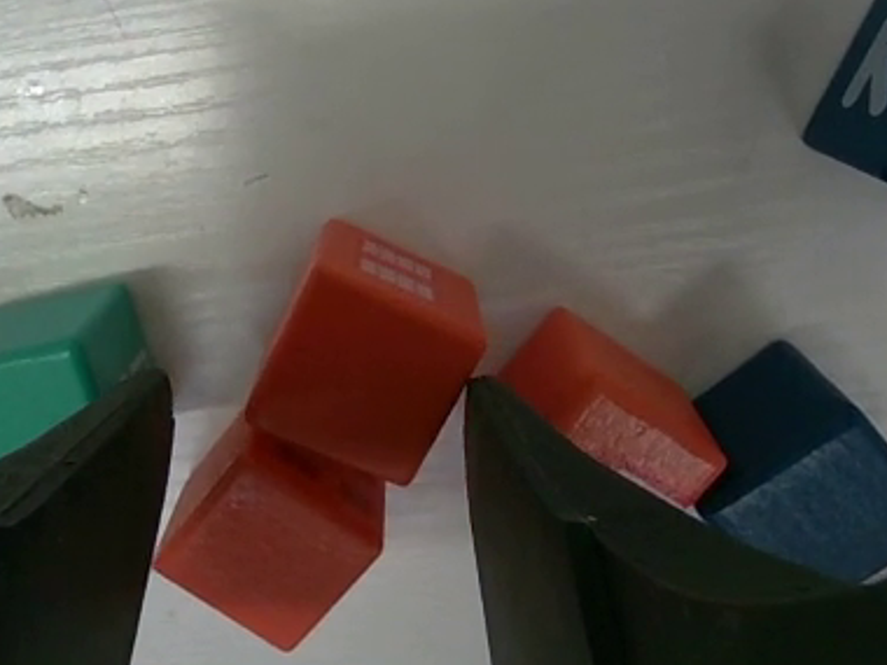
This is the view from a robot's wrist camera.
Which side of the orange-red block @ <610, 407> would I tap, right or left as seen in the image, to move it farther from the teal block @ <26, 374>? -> left
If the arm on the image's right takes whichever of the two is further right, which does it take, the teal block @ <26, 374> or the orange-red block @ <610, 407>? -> the orange-red block
